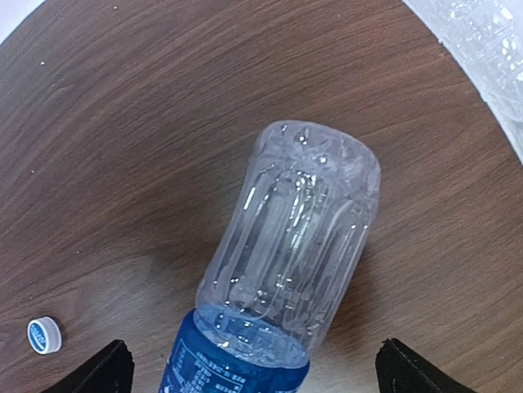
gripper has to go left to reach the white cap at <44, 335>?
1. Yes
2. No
1
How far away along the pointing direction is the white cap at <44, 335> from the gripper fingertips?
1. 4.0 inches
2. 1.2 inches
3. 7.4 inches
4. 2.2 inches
4
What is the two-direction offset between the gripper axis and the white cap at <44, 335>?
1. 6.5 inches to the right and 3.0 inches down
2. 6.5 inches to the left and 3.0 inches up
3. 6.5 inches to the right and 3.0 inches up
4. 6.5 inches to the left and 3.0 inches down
4
